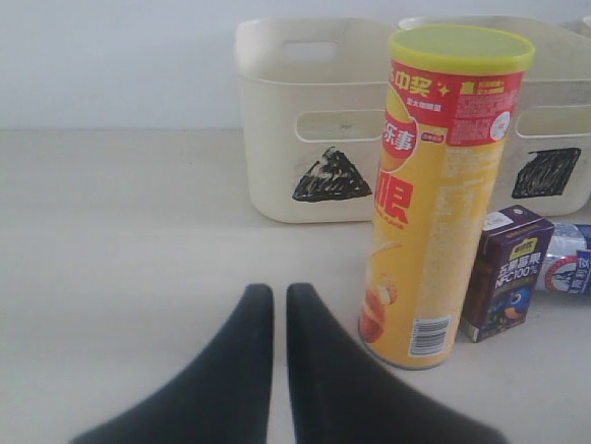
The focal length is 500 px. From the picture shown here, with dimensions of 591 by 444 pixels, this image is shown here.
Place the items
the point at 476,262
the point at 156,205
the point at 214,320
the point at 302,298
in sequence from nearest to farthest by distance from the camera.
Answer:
the point at 302,298 → the point at 476,262 → the point at 214,320 → the point at 156,205

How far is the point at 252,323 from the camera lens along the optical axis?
0.094 meters

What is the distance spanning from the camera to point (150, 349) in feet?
1.155

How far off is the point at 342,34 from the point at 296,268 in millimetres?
321

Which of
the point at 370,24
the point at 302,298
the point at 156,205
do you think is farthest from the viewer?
the point at 370,24

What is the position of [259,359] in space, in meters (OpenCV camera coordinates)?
(-0.006, 0.022, 0.082)

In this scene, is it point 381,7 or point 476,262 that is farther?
point 381,7

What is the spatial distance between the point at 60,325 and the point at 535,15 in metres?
0.621

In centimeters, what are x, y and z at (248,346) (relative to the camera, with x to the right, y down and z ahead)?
(-0.8, 2.1, 8.6)

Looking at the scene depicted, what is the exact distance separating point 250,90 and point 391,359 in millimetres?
237

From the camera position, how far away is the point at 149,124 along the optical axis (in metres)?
0.672

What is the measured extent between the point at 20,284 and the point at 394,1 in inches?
19.80

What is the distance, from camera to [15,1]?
576mm

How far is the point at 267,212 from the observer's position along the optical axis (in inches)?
19.06

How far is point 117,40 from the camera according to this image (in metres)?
0.607

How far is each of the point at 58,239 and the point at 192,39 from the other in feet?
0.985

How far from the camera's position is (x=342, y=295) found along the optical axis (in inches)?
15.86

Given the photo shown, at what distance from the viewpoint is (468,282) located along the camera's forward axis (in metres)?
0.314

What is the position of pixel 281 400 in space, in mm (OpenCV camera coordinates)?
(-9, 112, 321)

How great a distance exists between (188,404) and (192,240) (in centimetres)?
40.3

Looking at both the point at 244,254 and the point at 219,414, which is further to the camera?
the point at 244,254

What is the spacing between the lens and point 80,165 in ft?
1.918

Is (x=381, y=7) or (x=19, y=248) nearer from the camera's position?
(x=19, y=248)
